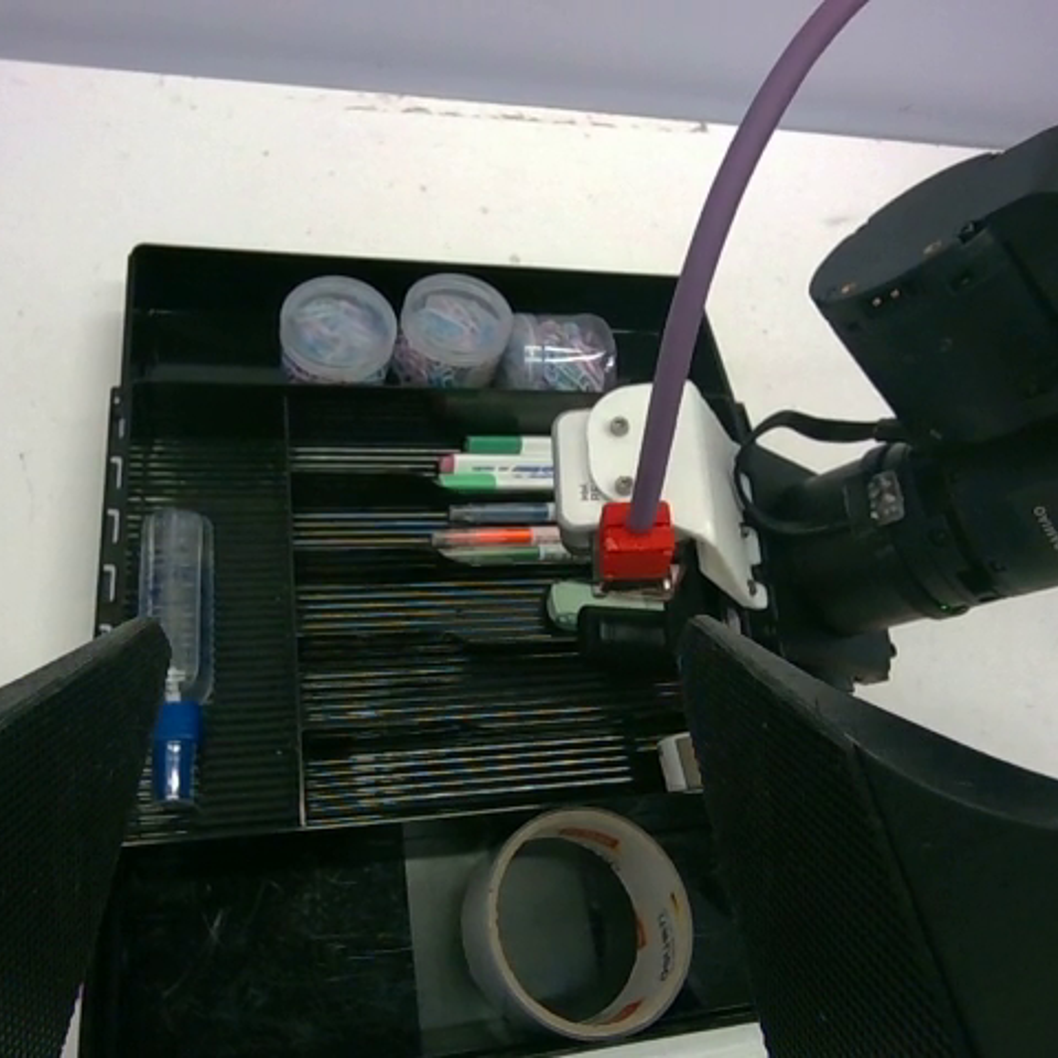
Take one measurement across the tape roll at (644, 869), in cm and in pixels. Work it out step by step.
Actual size ≈ 8.8 cm
Opposite edges: (503, 1007), (660, 849)
Apparent size = sqrt((660 - 503)^2 + (1007 - 849)^2) = 223 px
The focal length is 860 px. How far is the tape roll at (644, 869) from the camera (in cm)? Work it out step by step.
Distance = focal length * actual size / apparent size = 860 * 8.8 / 223 = 33.9 cm
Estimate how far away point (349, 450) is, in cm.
45.8
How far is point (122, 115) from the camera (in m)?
0.553
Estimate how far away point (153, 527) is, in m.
0.394
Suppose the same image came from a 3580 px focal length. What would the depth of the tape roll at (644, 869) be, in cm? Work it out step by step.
Distance = focal length * actual size / apparent size = 3580 * 8.8 / 223 = 141.3 cm
